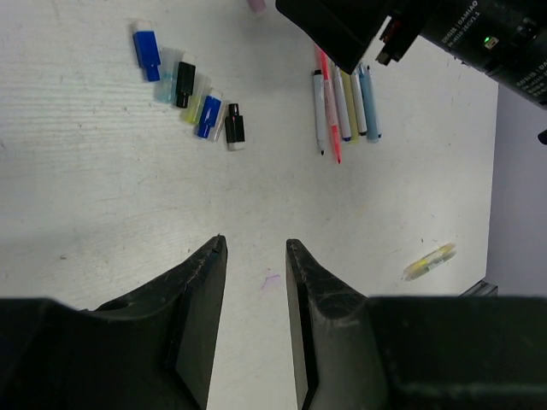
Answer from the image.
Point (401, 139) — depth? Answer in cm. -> 46.5 cm or so.
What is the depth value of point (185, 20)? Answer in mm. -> Its depth is about 262 mm.
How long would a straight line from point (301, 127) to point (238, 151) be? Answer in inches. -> Straight line: 3.2 in.
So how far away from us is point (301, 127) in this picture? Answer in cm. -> About 35.0 cm from the camera.
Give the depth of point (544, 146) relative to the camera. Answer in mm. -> About 630 mm.
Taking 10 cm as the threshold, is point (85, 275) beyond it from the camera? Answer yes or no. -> yes
